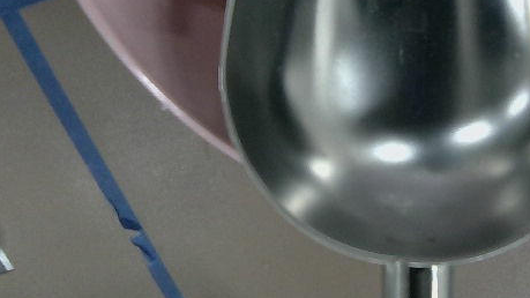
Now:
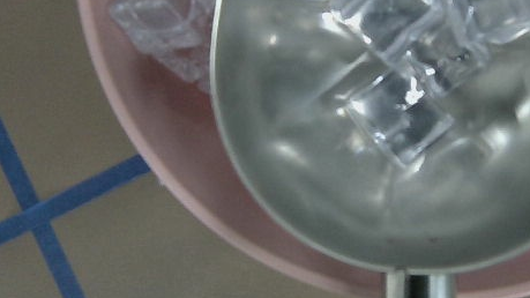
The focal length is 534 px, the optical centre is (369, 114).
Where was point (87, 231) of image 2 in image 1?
[59, 25]
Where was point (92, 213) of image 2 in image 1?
[64, 7]
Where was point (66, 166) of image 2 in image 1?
out of view
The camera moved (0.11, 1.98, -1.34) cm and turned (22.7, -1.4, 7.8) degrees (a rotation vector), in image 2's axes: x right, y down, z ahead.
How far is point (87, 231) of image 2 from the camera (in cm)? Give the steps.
In image 1: (59, 25)
Lens distortion: small
Corrected for the turn = (59, 25) rotated by (-22.7, 1.4, -7.8) degrees = (73, 282)
Disparity in y = 282 - 231 = 51 px
Pixels from centre = 282 - 114 = 168 px
Depth = (focal length * move down - pixels from centre * move ahead) / disparity = (534 * 1.98 - 168 * (-1.34)) / 51 = (1057.32 - (-225.12)) / 51 = 1282.44 / 51 = 25.1 cm
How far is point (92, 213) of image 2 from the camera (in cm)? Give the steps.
In image 1: (64, 7)
Lens distortion: small
Corrected for the turn = (64, 7) rotated by (-22.7, 1.4, -7.8) degrees = (80, 263)
Disparity in y = 263 - 213 = 50 px
Pixels from centre = 263 - 114 = 149 px
Depth = (focal length * move down - pixels from centre * move ahead) / disparity = (534 * 1.98 - 149 * (-1.34)) / 50 = (1057.32 - (-199.66)) / 50 = 1256.98 / 50 = 25.1 cm
